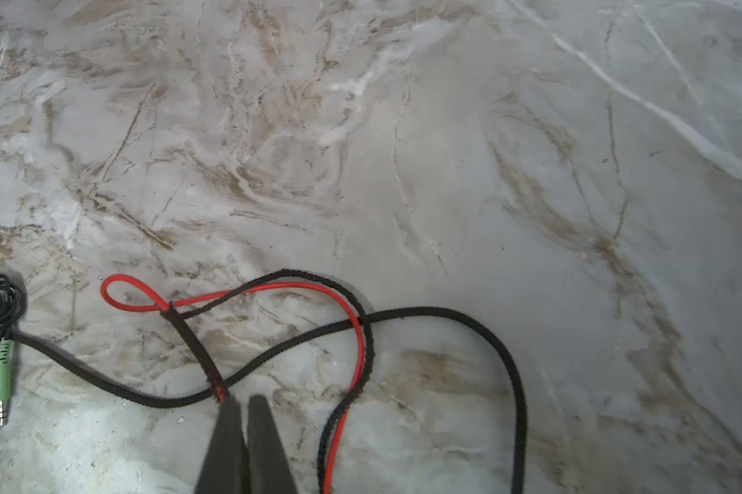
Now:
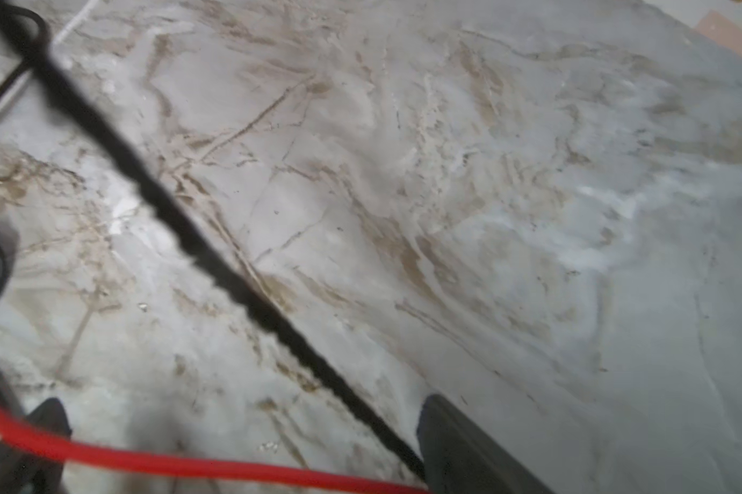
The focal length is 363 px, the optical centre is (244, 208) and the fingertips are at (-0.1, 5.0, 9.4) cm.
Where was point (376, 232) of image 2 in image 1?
[213, 176]
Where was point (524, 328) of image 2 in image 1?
[300, 194]
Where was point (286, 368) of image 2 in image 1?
[180, 273]
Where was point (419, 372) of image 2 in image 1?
[247, 243]
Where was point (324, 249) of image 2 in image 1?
[186, 201]
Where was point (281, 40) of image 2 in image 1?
[126, 64]
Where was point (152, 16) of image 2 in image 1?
[34, 88]
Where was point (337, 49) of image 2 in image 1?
[165, 52]
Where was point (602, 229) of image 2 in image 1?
[344, 109]
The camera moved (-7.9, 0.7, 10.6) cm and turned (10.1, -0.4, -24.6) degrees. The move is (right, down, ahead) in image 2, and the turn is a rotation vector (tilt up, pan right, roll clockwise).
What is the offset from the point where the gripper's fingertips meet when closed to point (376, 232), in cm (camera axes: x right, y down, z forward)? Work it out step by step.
In image 1: (213, 176)
Lens distortion: small
With the camera's turn undone = (213, 176) rotated by (-10.1, 0.4, 24.6) degrees = (218, 229)
Disparity in x = 218 − 376 = -158 px
Pixels from centre = 218 − 244 = -26 px
Depth = (focal length × move right − pixels from centre × move ahead) / disparity = (363 × (-7.9) − (-26) × 10.6) / (-158) = (-2867.7 − (-275.6)) / (-158) = -2592.1 / (-158) = 16.4 cm
Right of the camera = (x − centre x) × depth / focal length = (376 − 244) × 16.4 / 363 = 6.0 cm
Down from the camera = (y − centre y) × depth / focal length = (232 − 208) × 16.4 / 363 = 1.1 cm
Offset = (right, down, depth) − fingertips = (6.0, 1.1, 16.4) − (-0.1, 5.0, 9.4) = (6.1, -3.9, 7.0) cm
Would closing now pinch that exact spot? no
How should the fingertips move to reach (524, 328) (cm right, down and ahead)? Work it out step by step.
In image 1: (300, 194)
Lens distortion: small
With the camera's turn undone = (300, 194) rotated by (-10.1, 0.4, 24.6) degrees = (290, 282)
Disparity in x = 290 − 524 = -234 px
Pixels from centre = 290 − 244 = 46 px
Depth = (focal length × move right − pixels from centre × move ahead) / disparity = (363 × (-7.9) − 46 × 10.6) / (-234) = (-2867.7 − 487.6) / (-234) = -3355.3 / (-234) = 14.3 cm
Right of the camera ≈ 11.0 cm
Down from the camera ≈ 4.5 cm
Offset = (right, down, depth) − fingertips = (11.0, 4.5, 14.3) − (-0.1, 5.0, 9.4) = (11.1, -0.5, 4.9) cm
Would closing now pinch that exact spot? no
